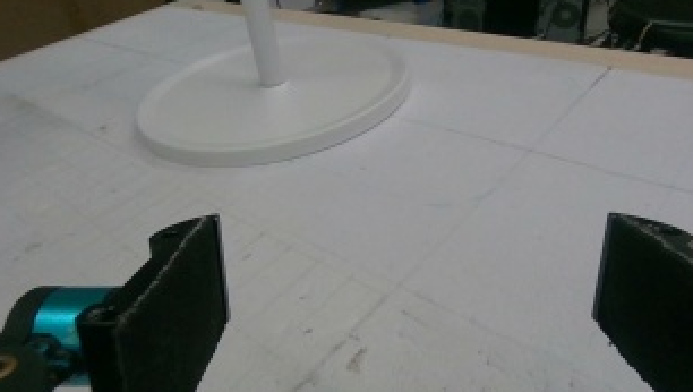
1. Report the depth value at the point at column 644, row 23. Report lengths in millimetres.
The z-distance from the camera to the point at column 644, row 23 is 972 millimetres.
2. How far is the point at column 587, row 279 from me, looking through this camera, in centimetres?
The distance from the camera to the point at column 587, row 279 is 19.3 centimetres.
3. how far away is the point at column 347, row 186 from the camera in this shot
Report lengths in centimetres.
The camera is separated from the point at column 347, row 186 by 27.3 centimetres.
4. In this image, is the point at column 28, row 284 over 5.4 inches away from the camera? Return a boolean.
true
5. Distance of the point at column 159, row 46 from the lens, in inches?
The point at column 159, row 46 has a depth from the camera of 22.0 inches.
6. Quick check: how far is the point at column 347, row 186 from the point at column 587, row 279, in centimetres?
Between the point at column 347, row 186 and the point at column 587, row 279, the distance is 13.1 centimetres.
